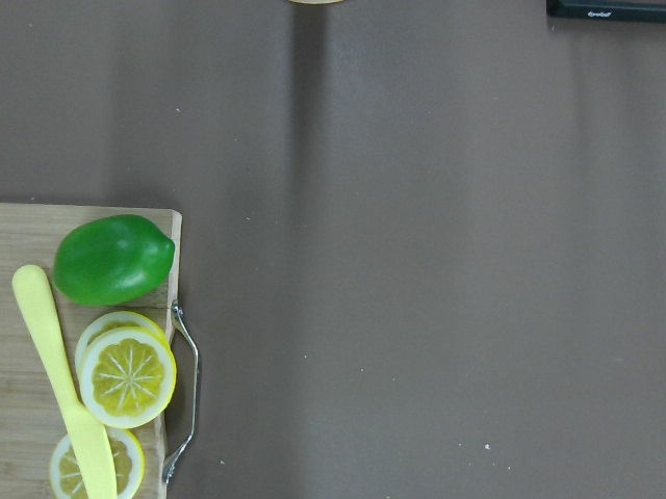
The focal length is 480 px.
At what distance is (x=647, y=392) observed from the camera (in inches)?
12.98

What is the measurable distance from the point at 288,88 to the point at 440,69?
0.110 metres

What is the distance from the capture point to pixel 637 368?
331mm

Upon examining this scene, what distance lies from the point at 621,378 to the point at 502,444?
95 mm

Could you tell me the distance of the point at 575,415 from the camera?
0.327 meters

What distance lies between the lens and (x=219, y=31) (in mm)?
345

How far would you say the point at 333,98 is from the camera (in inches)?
13.49

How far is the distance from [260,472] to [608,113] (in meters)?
0.349

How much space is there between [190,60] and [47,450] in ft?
0.912

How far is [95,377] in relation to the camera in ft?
0.964

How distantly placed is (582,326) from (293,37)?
0.943 feet

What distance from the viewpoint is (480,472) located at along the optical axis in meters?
0.323

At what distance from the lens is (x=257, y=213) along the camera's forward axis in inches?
13.20

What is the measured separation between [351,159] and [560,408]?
223 mm

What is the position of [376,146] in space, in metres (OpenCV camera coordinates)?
(0.030, -0.072, 0.340)

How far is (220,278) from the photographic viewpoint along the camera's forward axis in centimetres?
33.2

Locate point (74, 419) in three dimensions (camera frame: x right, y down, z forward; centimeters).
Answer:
(-16.1, 10.7, 29.8)

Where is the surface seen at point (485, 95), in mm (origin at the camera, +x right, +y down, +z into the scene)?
(108, -109, 344)
